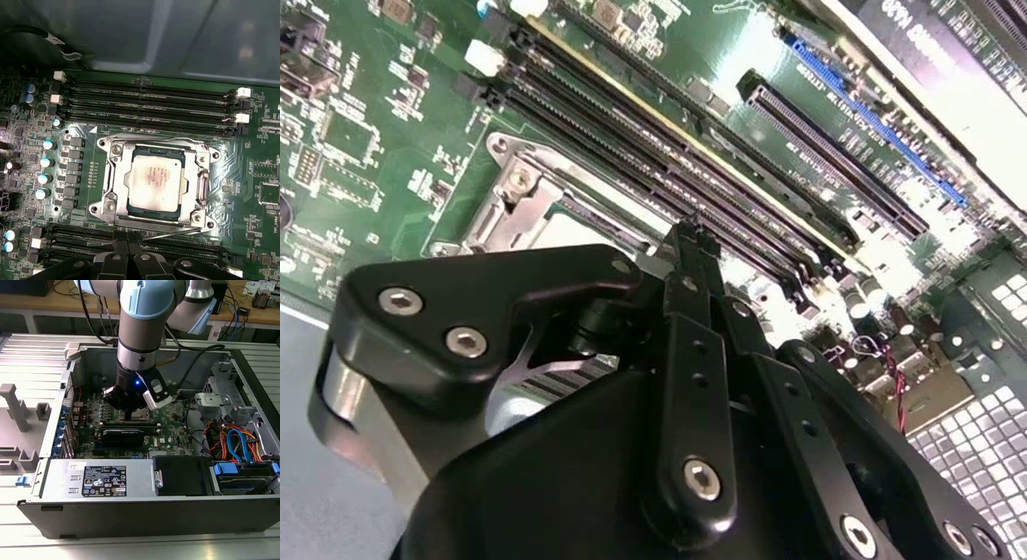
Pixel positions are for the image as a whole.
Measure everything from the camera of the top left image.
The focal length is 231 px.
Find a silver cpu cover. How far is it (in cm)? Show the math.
Pixel: (117, 175)
Opposite edges: (104, 180), (208, 188)
Span in the image = sqrt((208 - 104)**2 + (188 - 180)**2) = 104 px
True span ~ 8.3 cm
Distance = focal length * true span / span in the image = 231 * 8.3 / 104 = 18.4 cm
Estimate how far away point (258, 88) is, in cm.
19.4
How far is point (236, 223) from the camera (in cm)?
18.3
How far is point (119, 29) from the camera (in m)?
0.149
